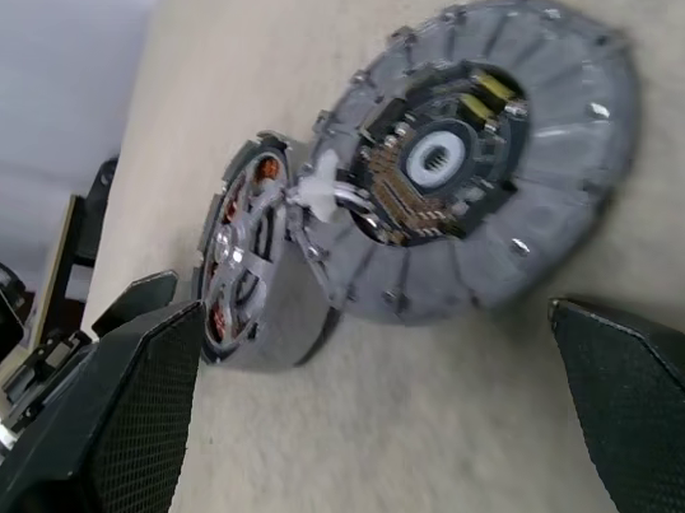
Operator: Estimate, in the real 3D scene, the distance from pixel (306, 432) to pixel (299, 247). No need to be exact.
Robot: 6 cm
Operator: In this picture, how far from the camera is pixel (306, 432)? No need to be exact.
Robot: 17 cm
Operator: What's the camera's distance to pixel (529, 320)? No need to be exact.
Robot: 11 cm
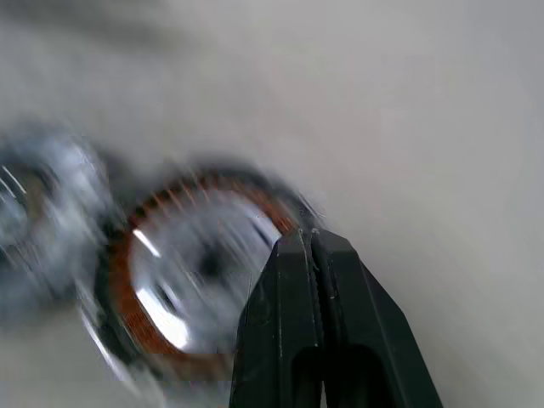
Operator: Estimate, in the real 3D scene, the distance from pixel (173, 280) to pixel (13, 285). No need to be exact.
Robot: 7 cm
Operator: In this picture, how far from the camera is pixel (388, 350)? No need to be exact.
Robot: 6 cm
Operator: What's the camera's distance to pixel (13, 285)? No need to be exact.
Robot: 12 cm
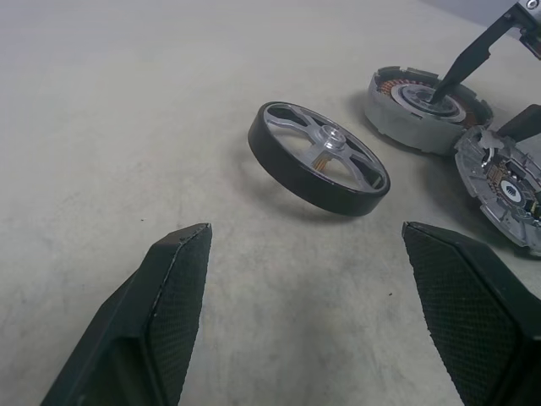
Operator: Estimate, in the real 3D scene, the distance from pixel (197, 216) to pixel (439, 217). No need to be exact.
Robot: 11 cm
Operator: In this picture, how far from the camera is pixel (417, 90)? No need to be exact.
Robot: 21 cm
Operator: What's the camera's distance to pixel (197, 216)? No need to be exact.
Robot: 13 cm
